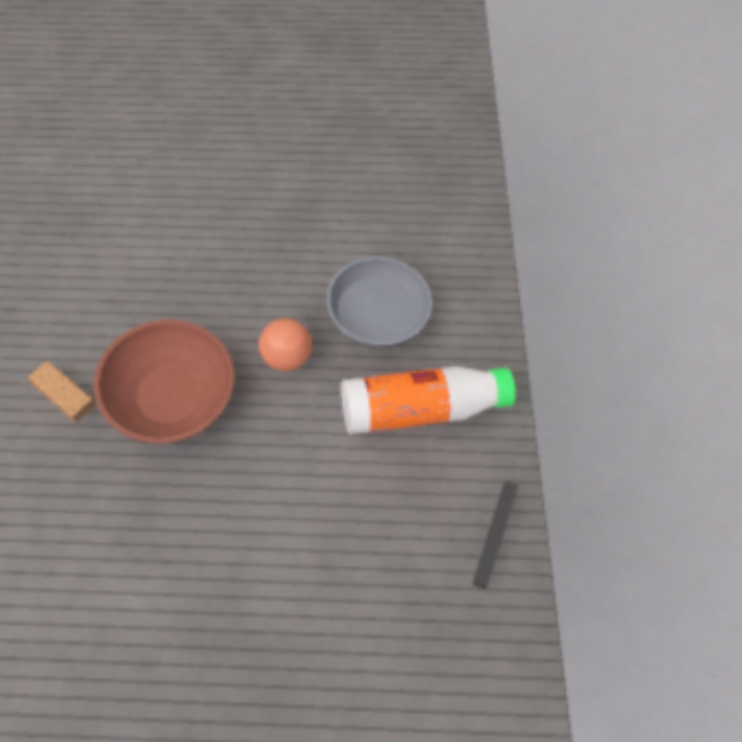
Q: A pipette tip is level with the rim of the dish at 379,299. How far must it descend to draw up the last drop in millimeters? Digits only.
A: 17
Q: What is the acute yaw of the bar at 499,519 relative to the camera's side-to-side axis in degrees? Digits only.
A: 70
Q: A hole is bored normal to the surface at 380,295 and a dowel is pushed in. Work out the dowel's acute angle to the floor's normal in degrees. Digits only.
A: 0
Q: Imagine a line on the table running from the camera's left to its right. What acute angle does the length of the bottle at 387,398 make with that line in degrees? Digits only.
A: 11
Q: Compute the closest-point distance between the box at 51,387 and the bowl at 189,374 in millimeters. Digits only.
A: 11
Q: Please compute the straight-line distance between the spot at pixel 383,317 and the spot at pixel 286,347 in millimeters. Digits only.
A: 102
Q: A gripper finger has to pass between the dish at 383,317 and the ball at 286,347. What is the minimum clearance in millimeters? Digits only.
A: 25
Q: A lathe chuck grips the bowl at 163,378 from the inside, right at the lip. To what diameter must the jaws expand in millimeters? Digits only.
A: 101
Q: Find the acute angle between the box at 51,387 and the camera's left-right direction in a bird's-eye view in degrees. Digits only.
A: 38
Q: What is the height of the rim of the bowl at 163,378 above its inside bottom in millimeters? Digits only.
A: 27
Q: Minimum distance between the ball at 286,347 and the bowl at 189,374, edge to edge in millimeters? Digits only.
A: 26
